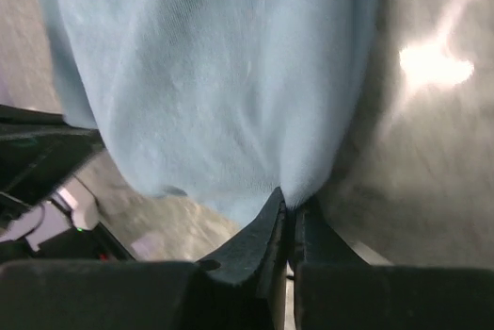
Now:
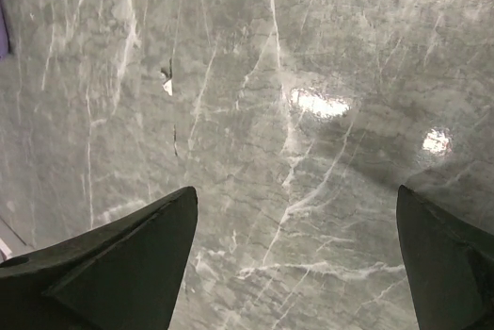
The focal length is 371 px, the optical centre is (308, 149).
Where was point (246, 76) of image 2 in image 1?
out of view
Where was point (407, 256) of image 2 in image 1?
on the gripper
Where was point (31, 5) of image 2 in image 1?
out of view
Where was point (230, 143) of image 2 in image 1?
out of view
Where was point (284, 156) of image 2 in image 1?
out of view
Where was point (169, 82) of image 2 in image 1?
out of view
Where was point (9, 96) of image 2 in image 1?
out of view
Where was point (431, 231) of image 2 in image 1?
on the gripper
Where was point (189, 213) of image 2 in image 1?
on the gripper
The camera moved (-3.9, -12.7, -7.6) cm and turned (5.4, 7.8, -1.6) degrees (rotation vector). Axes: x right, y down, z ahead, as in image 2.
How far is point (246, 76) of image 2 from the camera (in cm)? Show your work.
Same point in image 1: out of view, so can't triangulate
Depth by eye ~ 18.0 cm
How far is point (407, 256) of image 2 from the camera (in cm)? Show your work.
Same point in image 1: it moves with the camera, so can't triangulate
Depth by eye ~ 13.1 cm
